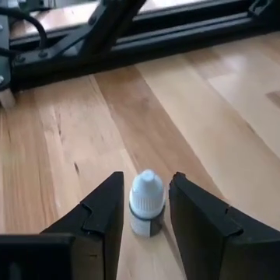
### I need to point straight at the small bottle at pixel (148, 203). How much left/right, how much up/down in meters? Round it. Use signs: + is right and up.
(0.00, -0.01)

